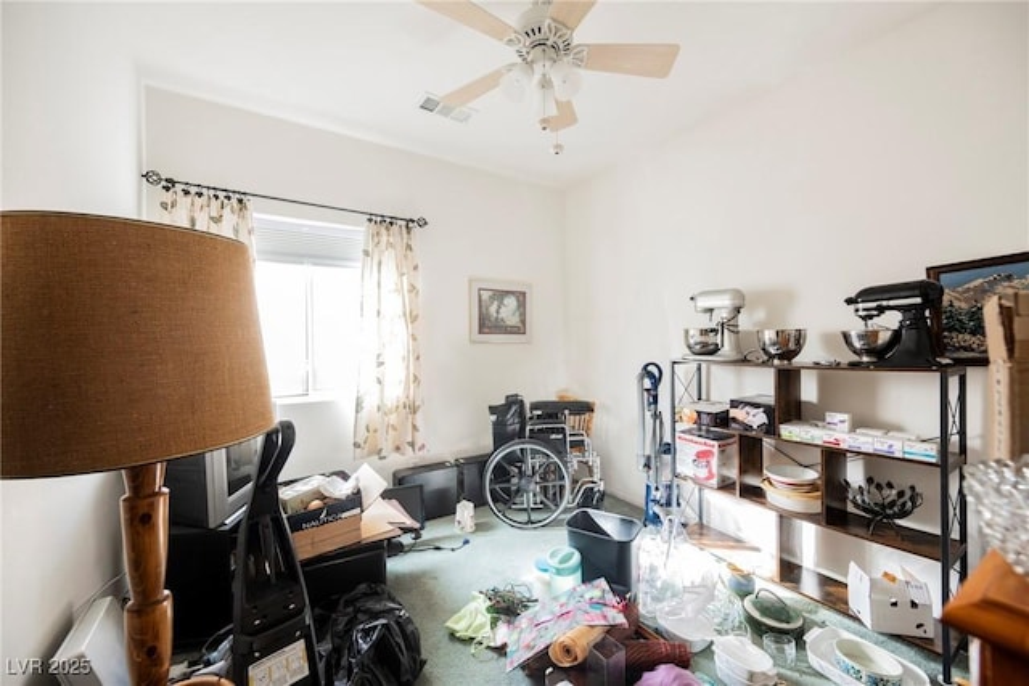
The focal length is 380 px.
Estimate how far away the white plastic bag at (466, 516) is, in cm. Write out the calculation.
Opposite edges: (465, 499), (465, 533)
True span: about 24.0 cm
Span in the image = 533 - 499 = 34 px
Distance = focal length * true span / span in the image = 380 * 24.0 / 34 = 268.2 cm
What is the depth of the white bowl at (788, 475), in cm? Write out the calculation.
Opposite edges: (764, 474), (819, 479)
True span: about 29.9 cm
Span in the image = sqrt((819 - 764)^2 + (479 - 474)^2) = 55 px
Distance = focal length * true span / span in the image = 380 * 29.9 / 55 = 206.6 cm
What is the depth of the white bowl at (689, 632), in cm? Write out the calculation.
Opposite edges: (657, 612), (709, 646)
True span: about 28.2 cm
Span in the image = sqrt((709 - 657)^2 + (646 - 612)^2) = 62 px
Distance = focal length * true span / span in the image = 380 * 28.2 / 62 = 172.8 cm
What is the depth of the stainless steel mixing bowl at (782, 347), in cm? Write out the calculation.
Opposite edges: (758, 343), (806, 343)
True span: about 24.8 cm
Span in the image = 806 - 758 = 48 px
Distance = focal length * true span / span in the image = 380 * 24.8 / 48 = 196.3 cm
